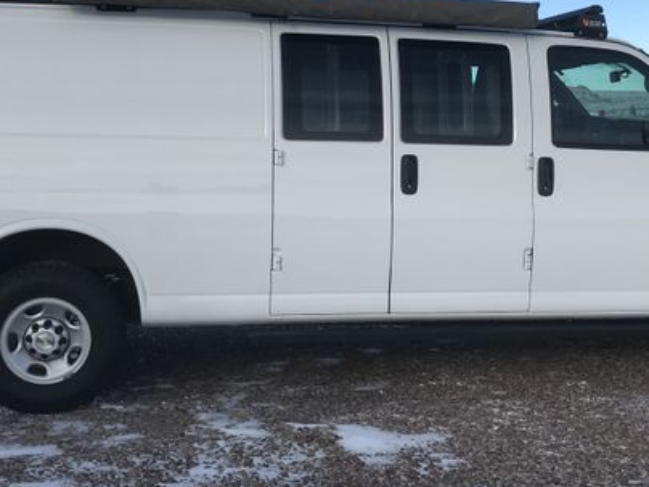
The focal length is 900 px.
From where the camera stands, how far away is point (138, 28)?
4.86 m

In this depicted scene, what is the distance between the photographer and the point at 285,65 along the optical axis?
196 inches

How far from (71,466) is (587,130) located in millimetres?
3319

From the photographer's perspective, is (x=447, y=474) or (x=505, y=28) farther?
(x=505, y=28)

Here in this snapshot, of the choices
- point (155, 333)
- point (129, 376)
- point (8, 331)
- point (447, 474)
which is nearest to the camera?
point (447, 474)

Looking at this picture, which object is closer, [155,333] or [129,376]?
[129,376]

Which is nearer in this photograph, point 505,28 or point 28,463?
point 28,463

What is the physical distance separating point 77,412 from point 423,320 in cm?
196

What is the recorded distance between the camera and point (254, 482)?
4.04 meters

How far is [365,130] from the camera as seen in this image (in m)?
5.02

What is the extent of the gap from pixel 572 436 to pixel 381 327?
127cm

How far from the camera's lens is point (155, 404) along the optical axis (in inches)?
205

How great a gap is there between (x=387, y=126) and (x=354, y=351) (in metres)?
1.93

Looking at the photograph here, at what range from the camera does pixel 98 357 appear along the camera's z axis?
494 centimetres

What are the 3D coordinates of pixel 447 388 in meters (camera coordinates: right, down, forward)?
(0.74, 0.86, 5.44)

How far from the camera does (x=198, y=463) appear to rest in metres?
4.27

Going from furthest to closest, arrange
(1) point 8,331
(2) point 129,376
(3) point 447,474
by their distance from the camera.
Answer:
(2) point 129,376, (1) point 8,331, (3) point 447,474

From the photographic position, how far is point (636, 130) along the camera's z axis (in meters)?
5.30

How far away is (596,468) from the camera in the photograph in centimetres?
413

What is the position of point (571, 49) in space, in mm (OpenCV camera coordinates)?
(1478, -1165, 5276)

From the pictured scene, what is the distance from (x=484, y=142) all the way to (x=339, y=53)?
97 centimetres

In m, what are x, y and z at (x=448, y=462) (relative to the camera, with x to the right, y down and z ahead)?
(0.58, 1.01, 4.24)

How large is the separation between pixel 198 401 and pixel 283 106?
1.73m
